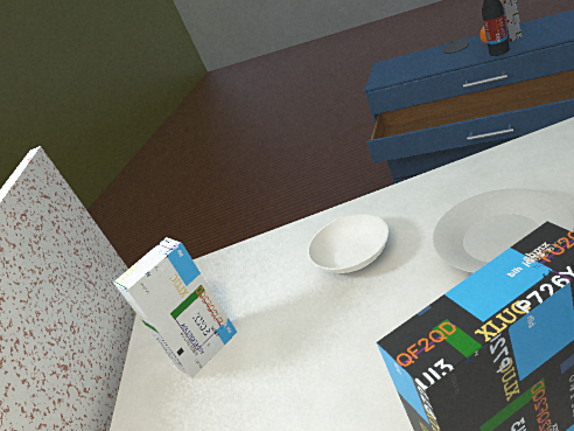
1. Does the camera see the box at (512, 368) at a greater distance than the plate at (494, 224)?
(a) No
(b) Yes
(a)
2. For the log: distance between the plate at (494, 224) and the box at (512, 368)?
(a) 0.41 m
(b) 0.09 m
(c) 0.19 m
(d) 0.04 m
(a)
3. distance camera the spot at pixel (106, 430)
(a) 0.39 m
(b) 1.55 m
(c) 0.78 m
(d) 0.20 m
(c)
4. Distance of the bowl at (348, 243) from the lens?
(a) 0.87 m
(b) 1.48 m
(a)
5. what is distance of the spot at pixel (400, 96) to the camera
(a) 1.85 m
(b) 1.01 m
(a)
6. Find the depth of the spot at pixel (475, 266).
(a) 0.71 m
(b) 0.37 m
(a)
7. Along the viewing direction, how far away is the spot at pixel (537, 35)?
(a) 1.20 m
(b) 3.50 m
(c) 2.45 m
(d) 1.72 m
(d)
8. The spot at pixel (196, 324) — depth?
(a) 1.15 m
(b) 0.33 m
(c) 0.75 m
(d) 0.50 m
(c)
